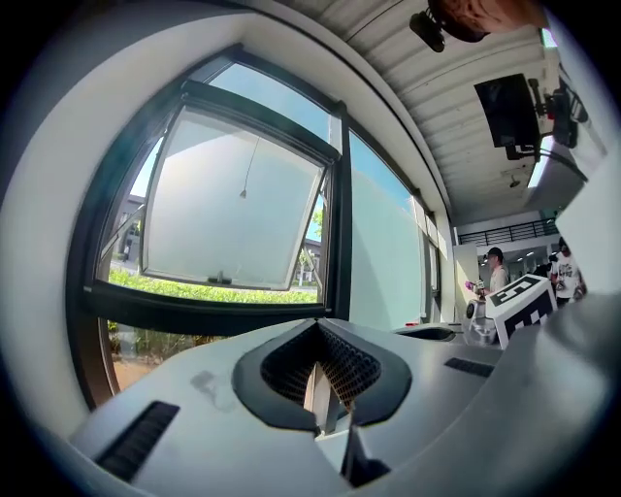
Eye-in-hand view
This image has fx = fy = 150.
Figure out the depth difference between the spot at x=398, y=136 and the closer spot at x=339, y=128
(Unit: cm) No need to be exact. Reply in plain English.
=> The camera's distance to the spot at x=398, y=136 is greater than its distance to the spot at x=339, y=128 by 32 cm.
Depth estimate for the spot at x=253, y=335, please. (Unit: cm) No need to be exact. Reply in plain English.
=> The distance from the camera to the spot at x=253, y=335 is 8 cm.
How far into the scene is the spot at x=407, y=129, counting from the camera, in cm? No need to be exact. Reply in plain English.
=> The image puts the spot at x=407, y=129 at a depth of 112 cm.
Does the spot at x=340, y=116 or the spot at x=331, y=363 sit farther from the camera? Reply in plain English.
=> Given the spot at x=340, y=116 and the spot at x=331, y=363, the farther one from the lens is the spot at x=340, y=116.
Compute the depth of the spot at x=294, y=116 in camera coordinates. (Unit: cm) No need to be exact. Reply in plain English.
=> From the viewpoint of this photo, the spot at x=294, y=116 is 76 cm away.
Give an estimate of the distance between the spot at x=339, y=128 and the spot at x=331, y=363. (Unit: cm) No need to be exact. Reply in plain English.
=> The vector from the spot at x=339, y=128 to the spot at x=331, y=363 has a length of 116 cm.
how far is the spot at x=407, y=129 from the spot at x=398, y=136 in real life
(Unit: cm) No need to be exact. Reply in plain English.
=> Between the spot at x=398, y=136 and the spot at x=407, y=129, the distance is 16 cm.
